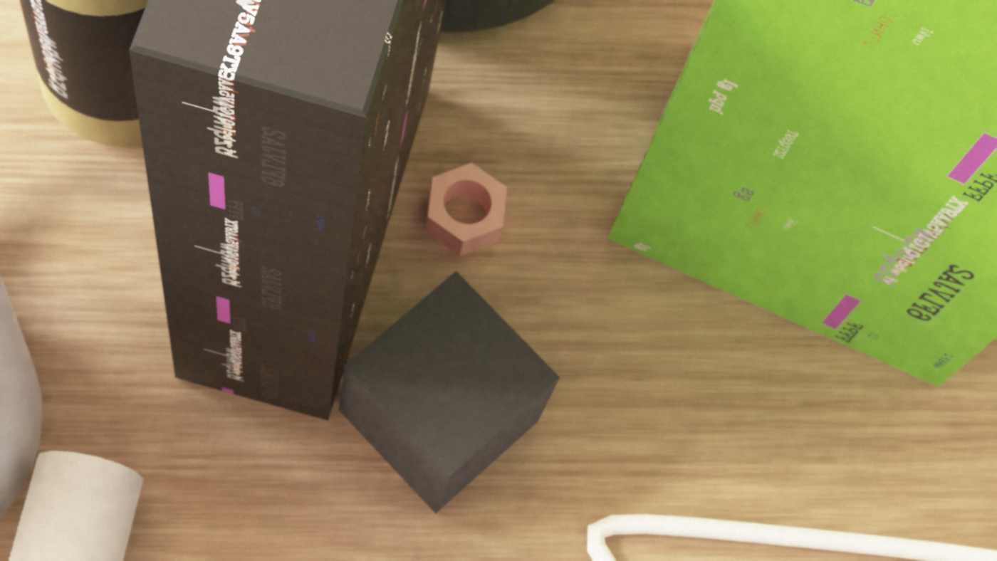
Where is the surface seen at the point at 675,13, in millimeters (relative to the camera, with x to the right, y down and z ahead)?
(49, -74, 497)

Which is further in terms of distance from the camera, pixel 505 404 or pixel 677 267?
pixel 677 267

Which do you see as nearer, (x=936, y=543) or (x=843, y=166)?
(x=843, y=166)

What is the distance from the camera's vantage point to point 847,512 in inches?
17.74

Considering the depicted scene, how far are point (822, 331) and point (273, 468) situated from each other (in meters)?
0.14

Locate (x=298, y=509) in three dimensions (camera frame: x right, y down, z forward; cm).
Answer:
(-4.8, 5.5, 43.4)

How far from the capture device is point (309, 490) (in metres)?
0.44

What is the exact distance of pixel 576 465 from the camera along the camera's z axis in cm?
44.6

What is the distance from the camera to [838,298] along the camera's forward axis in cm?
44.5

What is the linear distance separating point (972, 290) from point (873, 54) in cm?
8.8

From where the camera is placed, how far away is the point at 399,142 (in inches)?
16.04

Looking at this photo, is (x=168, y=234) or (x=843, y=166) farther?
(x=843, y=166)

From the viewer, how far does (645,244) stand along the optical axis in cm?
46.3

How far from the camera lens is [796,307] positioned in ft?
1.50

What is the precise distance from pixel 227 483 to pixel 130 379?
0.04 m

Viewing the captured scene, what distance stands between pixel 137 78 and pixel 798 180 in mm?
167

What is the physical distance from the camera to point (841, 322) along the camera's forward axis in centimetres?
45.6

